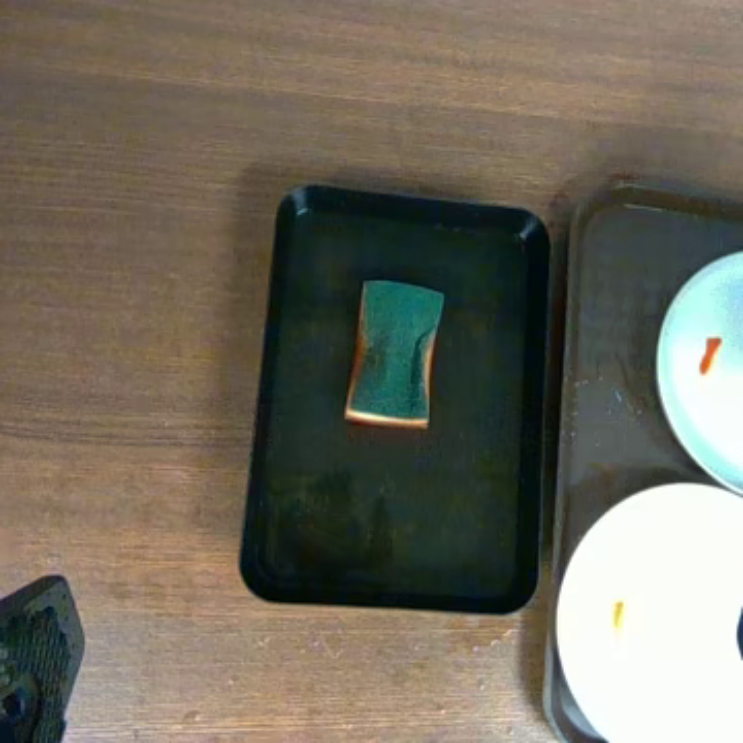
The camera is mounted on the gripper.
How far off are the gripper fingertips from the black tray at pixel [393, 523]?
37.1 centimetres.
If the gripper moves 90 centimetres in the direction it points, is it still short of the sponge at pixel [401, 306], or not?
No.
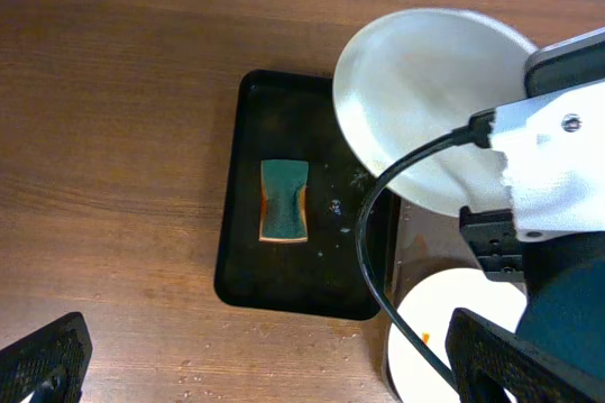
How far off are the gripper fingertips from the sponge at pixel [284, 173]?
33.6 centimetres.
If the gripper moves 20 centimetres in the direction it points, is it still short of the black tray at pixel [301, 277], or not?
Yes.
